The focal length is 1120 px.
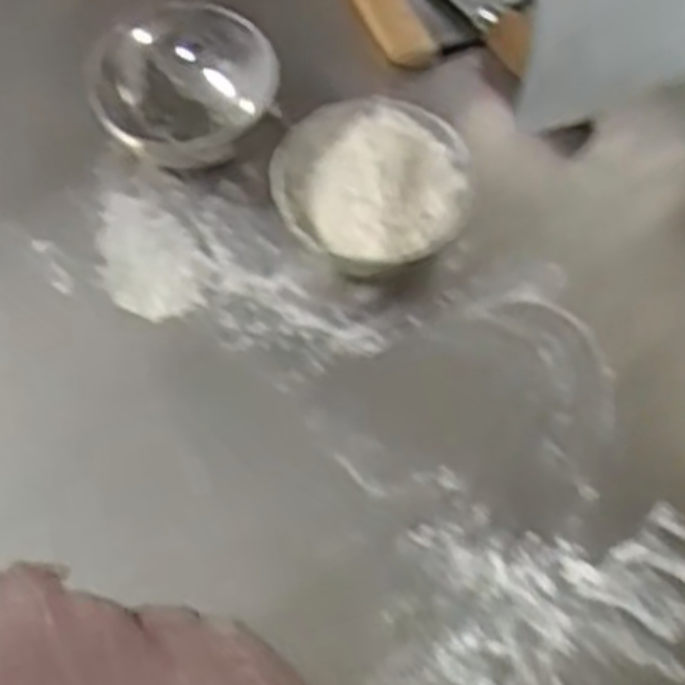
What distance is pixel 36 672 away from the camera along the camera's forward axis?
0.411 meters

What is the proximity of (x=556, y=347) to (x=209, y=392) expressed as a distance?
202 millimetres

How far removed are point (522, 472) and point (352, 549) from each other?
102mm

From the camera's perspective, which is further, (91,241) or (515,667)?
(91,241)

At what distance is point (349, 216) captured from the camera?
635mm

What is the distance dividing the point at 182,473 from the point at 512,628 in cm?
19.6

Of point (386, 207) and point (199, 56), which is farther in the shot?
point (199, 56)

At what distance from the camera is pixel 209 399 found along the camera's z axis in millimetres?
636

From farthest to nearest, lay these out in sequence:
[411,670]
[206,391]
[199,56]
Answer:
[199,56] > [206,391] > [411,670]

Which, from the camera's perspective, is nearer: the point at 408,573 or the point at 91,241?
the point at 408,573

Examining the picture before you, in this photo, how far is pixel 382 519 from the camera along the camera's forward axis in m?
0.609

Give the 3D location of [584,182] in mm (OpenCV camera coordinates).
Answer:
(157, -104, 764)

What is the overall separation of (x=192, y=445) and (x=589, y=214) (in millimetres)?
311

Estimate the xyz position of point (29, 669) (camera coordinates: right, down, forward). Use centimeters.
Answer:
(-11.8, 12.4, 41.0)

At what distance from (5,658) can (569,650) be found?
29.5 centimetres

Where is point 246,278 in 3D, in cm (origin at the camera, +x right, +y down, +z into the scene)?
(-5.8, -3.8, 67.2)

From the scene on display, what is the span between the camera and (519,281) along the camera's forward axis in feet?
2.222

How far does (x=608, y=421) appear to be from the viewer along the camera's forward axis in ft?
2.106

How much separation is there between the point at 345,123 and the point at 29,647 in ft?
1.244

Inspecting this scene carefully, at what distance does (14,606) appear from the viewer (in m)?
0.429

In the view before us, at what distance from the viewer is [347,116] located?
67.9 cm

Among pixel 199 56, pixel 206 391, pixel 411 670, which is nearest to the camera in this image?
pixel 411 670

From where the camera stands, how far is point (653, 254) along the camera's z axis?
2.512ft
